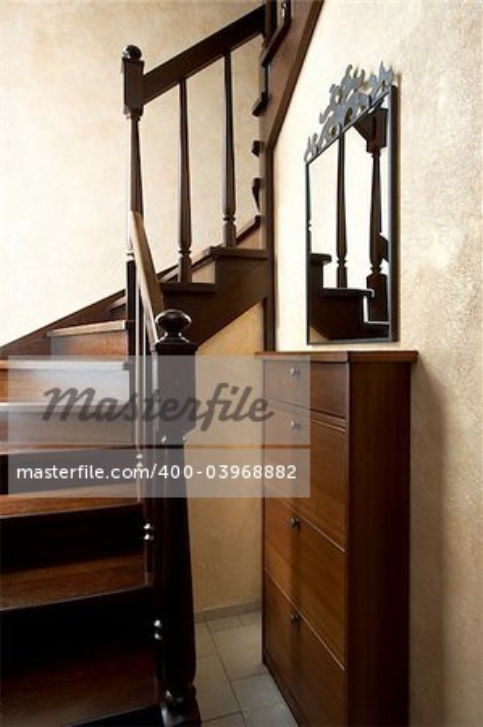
### Checking: how far is the dark brown wood railing located at column 165, row 83 from my camera right now, in m? A rough figure will do. Return JSON.
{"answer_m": 2.1}

### How long is the newel post located at column 133, row 178 at its longest point, in m? A rough figure will do. Return JSON.
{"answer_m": 1.1}

### Tell which is farther away: the newel post located at column 133, row 178 or the drawer front located at column 307, row 571. Return JSON.
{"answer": "newel post"}

### Straight-line distance, the dark brown wood railing located at column 165, row 83 to the newel post located at column 133, row 178, in m? A rough figure will do. Return JSON.
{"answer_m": 0.4}

